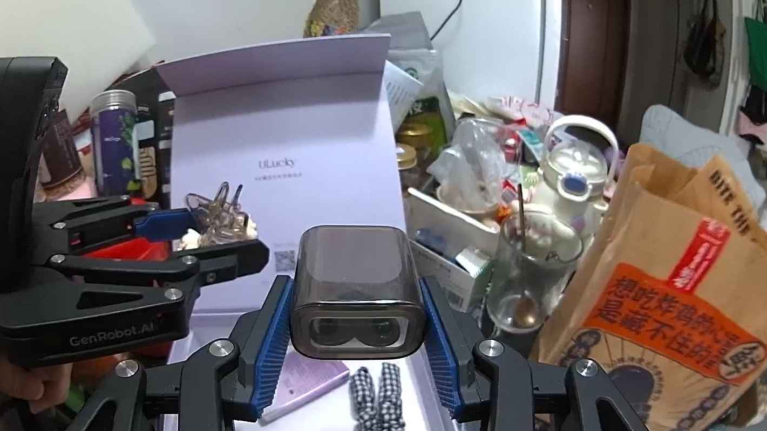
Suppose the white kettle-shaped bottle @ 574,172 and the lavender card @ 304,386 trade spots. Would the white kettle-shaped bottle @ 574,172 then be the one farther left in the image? yes
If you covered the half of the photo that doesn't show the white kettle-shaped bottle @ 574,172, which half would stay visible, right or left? right
